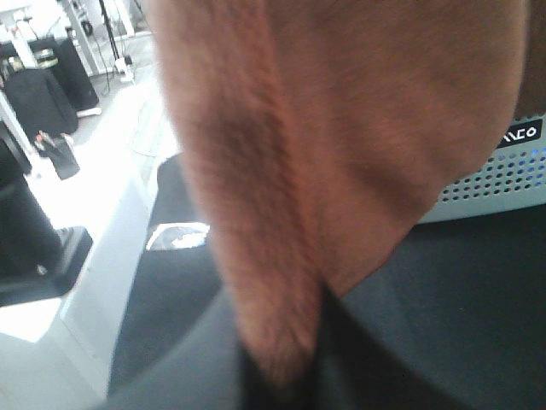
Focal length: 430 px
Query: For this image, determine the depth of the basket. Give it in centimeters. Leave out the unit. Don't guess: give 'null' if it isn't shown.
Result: 46.5
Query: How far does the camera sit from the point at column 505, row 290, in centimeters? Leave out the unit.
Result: 41.7
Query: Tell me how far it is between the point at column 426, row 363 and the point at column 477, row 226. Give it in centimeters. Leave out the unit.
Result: 18.6
